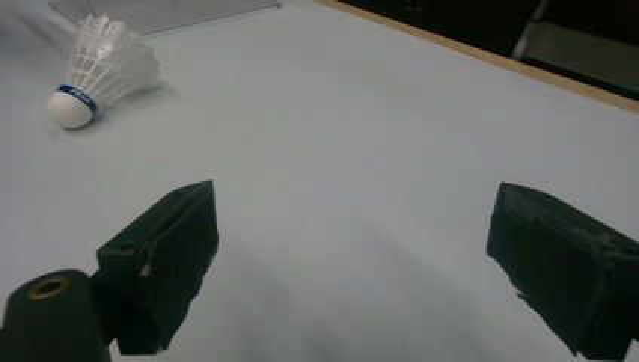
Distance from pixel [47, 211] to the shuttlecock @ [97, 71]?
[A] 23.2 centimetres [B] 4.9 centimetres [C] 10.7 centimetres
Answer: [C]
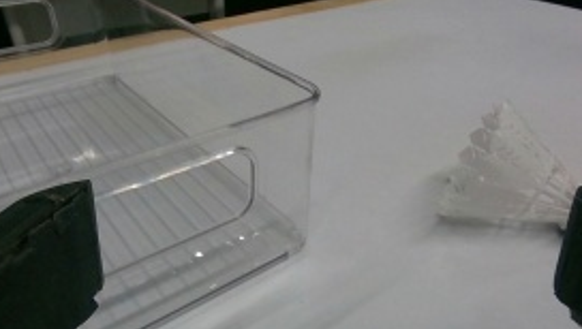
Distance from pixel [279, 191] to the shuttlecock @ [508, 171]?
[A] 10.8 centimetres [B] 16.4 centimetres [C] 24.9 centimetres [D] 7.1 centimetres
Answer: [A]
